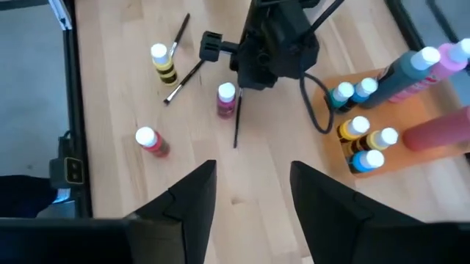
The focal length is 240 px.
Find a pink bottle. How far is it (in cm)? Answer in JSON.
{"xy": [444, 130], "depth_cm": 39.0}
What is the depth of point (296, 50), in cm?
29.9
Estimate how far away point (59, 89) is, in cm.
133.6
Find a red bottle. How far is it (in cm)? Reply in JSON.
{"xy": [149, 138], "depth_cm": 35.1}
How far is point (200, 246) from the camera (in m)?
0.076
